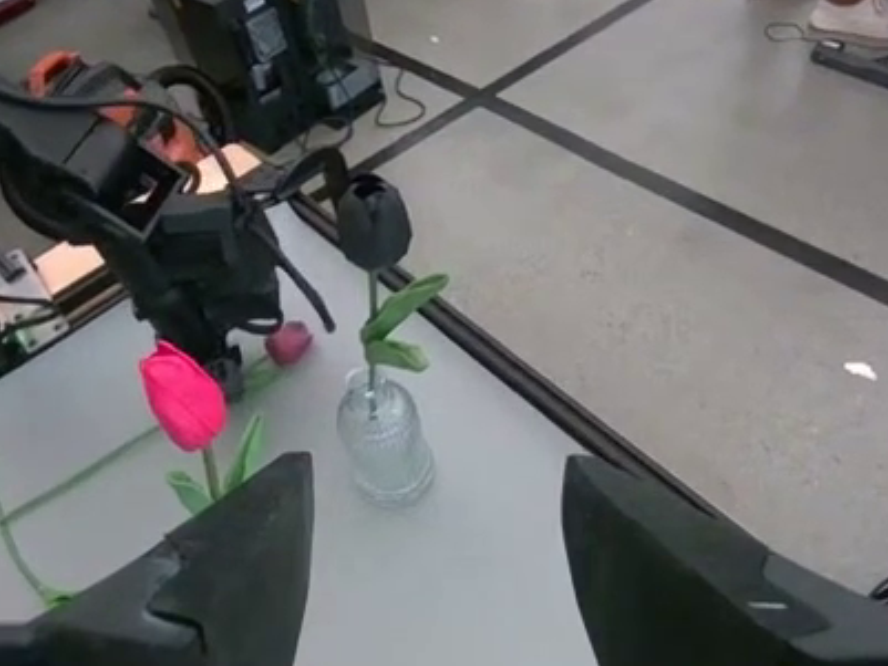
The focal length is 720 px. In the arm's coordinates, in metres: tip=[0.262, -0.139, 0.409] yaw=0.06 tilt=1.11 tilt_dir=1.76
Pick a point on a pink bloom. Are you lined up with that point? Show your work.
Pink bloom: at (182, 392)
Spot straight below the gripper: below the image
Error right in the image: about -0.113 m
Error up in the image: about 0.117 m
Image right, in the arm's axes = (cos(yaw), sin(yaw)) = (cos(0.06), sin(0.06)) = (0.998, 0.060)
Image up, in the arm's axes = (-sin(yaw), cos(yaw)) = (-0.060, 0.998)
Move = error right * image right + error up * image up = -0.113 * (0.998, 0.060) + 0.117 * (-0.060, 0.998) = (-0.120, 0.110) m
Target = tip + move = (0.262, -0.139) + (-0.120, 0.110) = (0.142, -0.029) m
Distance to move = sqrt((-0.120)^2 + 0.110^2) = 0.163 m
Lined up (within 0.02 m)? 0.163 >= 0.02, so no
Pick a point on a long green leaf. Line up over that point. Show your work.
Long green leaf: at (404, 304)
Spot straight below the gripper: below the image
Error right in the image: about -0.037 m
Error up in the image: about 0.217 m
Image right, in the arm's axes = (cos(yaw), sin(yaw)) = (cos(0.06), sin(0.06)) = (0.998, 0.060)
Image up, in the arm's axes = (-sin(yaw), cos(yaw)) = (-0.060, 0.998)
Move = error right * image right + error up * image up = -0.037 * (0.998, 0.060) + 0.217 * (-0.060, 0.998) = (-0.050, 0.214) m
Target = tip + move = (0.262, -0.139) + (-0.050, 0.214) = (0.212, 0.075) m
Distance to move = sqrt((-0.050)^2 + 0.214^2) = 0.220 m
Lined up already (within 0.02 m)? 0.220 >= 0.02, so no
